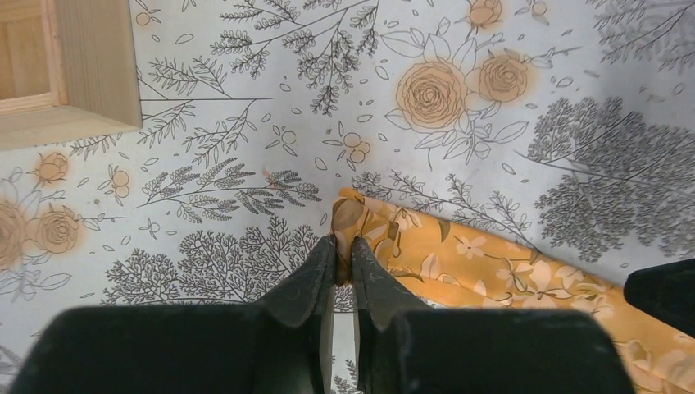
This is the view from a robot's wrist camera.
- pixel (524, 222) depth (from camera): 7.7 in
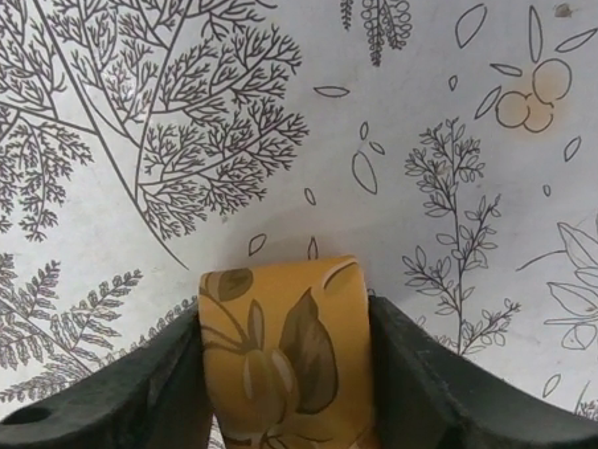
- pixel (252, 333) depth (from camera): 4.7 in
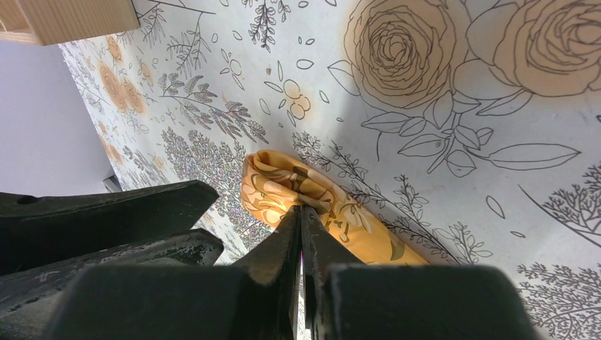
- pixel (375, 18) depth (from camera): 3.7 in
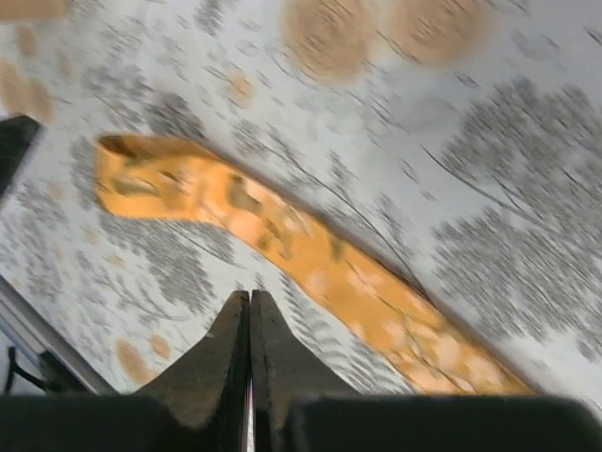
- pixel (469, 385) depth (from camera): 7.9 in
